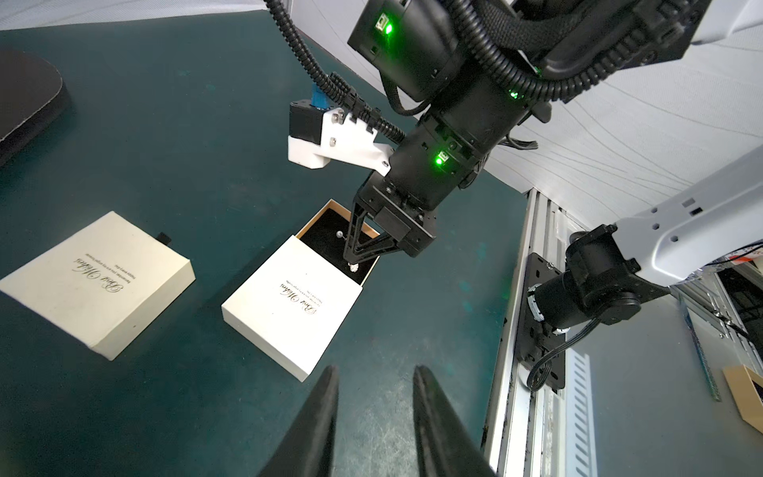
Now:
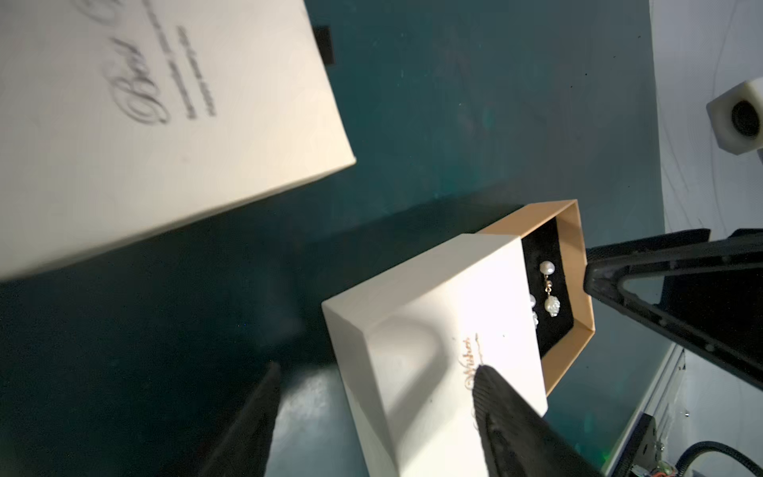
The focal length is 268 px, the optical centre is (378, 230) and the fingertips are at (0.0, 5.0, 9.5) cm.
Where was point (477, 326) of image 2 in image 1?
[286, 277]
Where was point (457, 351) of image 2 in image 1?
[279, 291]
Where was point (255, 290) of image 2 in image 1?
[189, 330]
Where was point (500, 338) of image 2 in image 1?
[305, 276]
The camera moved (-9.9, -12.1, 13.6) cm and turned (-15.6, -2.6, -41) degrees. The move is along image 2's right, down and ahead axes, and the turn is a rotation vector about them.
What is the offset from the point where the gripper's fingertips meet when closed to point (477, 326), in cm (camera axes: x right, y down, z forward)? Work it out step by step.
In image 1: (286, 277)
Lens distortion: small
Corrected for the turn = (286, 277) rotated by (15.6, 2.6, 41) degrees = (314, 141)
Disparity in y = 141 - 326 = -185 px
Pixels from centre = 141 - 230 = -89 px
Depth = (focal length · move down - pixels from centre · move ahead) / disparity = (268 · (-12.1) - (-89) · 13.6) / (-185) = (-3242.8 - (-1210.4)) / (-185) = -2032.4 / (-185) = 11.0 cm
Right of the camera ≈ 4.1 cm
Down from the camera ≈ 3.7 cm
From the fingertips = (right, down, depth) - fingertips = (4.1, 3.7, 11.0) - (0.0, 5.0, 9.5) = (4.1, -1.3, 1.5) cm
Is that point where the fingertips would close? no
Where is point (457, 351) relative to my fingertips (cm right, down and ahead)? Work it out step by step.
In image 1: (279, 291)
Lens distortion: small
Corrected for the turn = (279, 291) rotated by (15.6, 2.6, 41) degrees = (300, 148)
Disparity in y = 148 - 351 = -203 px
Pixels from centre = 148 - 230 = -82 px
Depth = (focal length · move down - pixels from centre · move ahead) / disparity = (268 · (-12.1) - (-82) · 13.6) / (-203) = (-3242.8 - (-1115.2)) / (-203) = -2127.6 / (-203) = 10.5 cm
Right of the camera ≈ 3.1 cm
Down from the camera ≈ 4.4 cm
From the fingertips = (right, down, depth) - fingertips = (3.1, 4.4, 10.5) - (0.0, 5.0, 9.5) = (3.1, -0.6, 1.0) cm
Is that point where the fingertips would close? maybe
